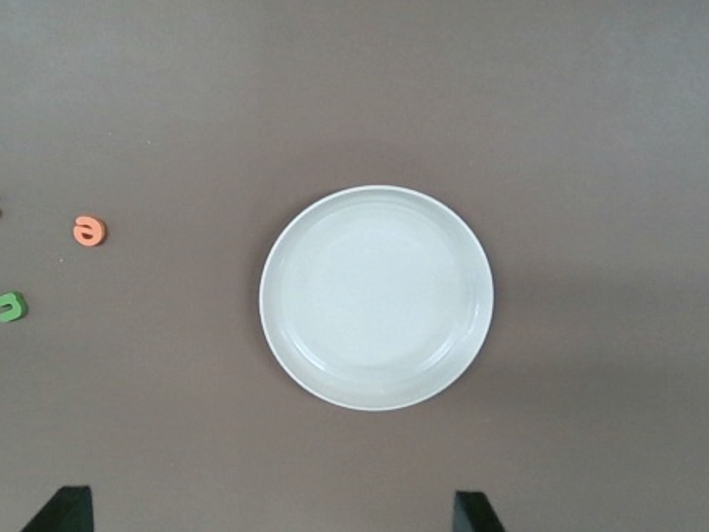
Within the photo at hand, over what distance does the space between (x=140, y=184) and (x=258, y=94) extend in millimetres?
128

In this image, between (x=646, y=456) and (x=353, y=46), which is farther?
(x=646, y=456)

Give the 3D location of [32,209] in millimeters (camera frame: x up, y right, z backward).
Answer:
(49, -281, -518)

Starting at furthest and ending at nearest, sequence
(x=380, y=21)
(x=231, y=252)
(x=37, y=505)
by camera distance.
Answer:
(x=37, y=505), (x=231, y=252), (x=380, y=21)

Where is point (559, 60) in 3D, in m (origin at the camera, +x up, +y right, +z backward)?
(0.167, 0.166, -0.512)

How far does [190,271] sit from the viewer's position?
53.5 centimetres

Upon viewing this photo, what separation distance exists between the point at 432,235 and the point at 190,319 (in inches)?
8.93

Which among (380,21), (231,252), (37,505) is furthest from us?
(37,505)

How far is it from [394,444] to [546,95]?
1.101 feet

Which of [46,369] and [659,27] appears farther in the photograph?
[46,369]

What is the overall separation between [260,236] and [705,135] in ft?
1.260

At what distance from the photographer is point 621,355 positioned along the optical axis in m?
0.564

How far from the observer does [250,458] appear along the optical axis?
0.574m

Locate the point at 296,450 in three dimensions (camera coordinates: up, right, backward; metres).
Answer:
(-0.175, -0.055, -0.574)

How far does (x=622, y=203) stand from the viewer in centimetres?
53.7

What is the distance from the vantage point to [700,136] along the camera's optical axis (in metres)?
0.529

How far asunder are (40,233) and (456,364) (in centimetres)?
38.4

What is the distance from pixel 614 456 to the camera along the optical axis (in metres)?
0.584

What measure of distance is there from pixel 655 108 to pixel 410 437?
1.167ft

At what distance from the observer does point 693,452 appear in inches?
23.07

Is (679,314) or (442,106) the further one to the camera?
(679,314)

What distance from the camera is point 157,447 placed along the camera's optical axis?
568 millimetres

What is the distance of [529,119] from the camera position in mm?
520
